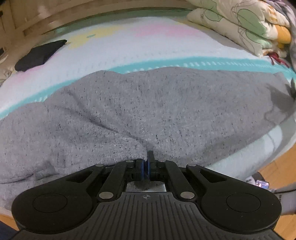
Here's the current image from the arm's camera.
From this vantage point, how far off is the folded dark garment seen at (x=38, y=55) in centimeters? No need to be exact. Tell me briefly. Around 48 centimeters.
Estimate the distance that separates the spot at (x=147, y=125) and the folded dark garment seen at (x=38, y=55). I need it in centimeters. No need to be exact. Tell me briefly. Around 71 centimeters, point to point.
From this vantage point, how far off is the spot at (x=220, y=198) in centimeters? No need to be exact. Tell me briefly. 5 centimeters or so.
The spot at (x=211, y=40) farther than the spot at (x=231, y=61) by in centimeters? No need to be exact. Tell me briefly. Close to 11 centimeters.
How far off is the pastel striped cover seen at (x=129, y=48) from whoever took this picture in centimeters? No need to be exact. Tell me briefly. It's roughly 43 centimeters from the lens.
Can you tell me which is farther away, the spot at (x=147, y=125) or the spot at (x=97, y=175)? Tell me briefly. Farther: the spot at (x=147, y=125)
Report the depth value at the spot at (x=110, y=40). I need it in centimeters. No need to be exact. Tell me briefly. Looks like 51 centimeters.
